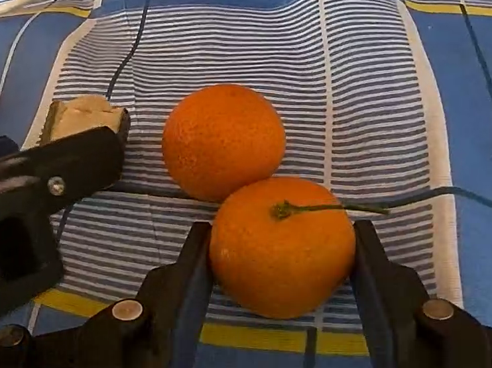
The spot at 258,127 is 26 millimetres above the bed.
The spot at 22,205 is 66 millimetres above the bed.
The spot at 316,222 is 26 millimetres above the bed.
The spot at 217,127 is 29 millimetres above the bed.
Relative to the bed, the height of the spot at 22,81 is 0 millimetres.
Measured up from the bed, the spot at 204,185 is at 15 millimetres.
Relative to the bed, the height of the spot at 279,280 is 23 millimetres.
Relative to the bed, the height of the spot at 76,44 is 0 millimetres.
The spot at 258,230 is 28 millimetres above the bed.
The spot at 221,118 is 29 millimetres above the bed.
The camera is 119 millimetres above the bed.
